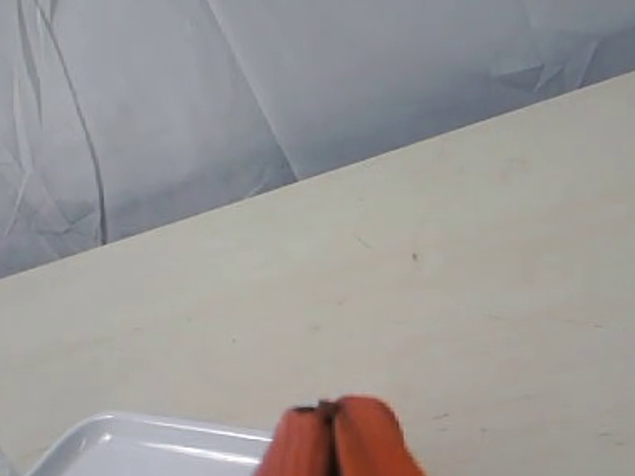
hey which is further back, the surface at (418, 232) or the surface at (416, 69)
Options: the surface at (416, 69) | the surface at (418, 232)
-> the surface at (416, 69)
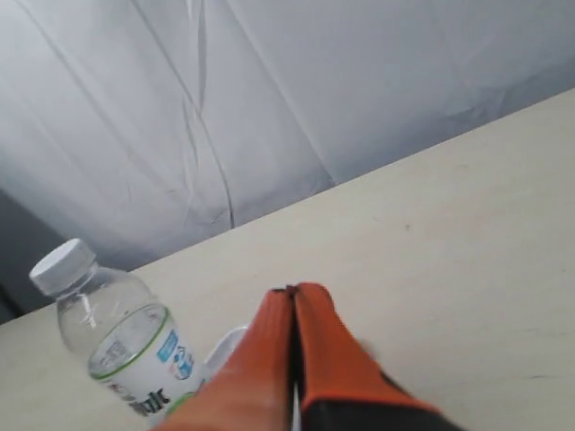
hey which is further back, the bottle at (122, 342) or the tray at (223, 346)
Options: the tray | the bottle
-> the tray
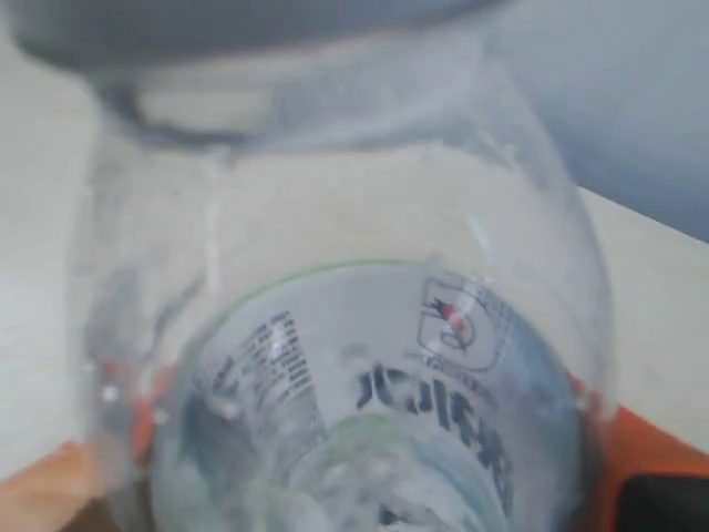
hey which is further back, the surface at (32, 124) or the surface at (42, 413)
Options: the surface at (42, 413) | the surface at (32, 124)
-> the surface at (32, 124)
